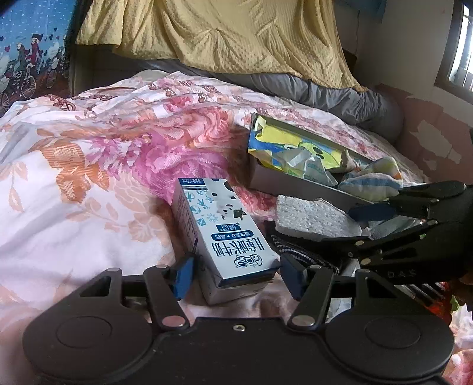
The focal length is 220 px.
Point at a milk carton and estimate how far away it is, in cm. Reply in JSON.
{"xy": [237, 261], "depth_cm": 15.4}
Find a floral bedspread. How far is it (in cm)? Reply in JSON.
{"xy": [91, 167], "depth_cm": 14.9}
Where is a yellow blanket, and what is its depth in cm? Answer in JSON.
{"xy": [227, 36], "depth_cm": 85.8}
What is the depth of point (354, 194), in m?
0.288
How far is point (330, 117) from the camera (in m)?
0.842
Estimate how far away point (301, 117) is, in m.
0.740
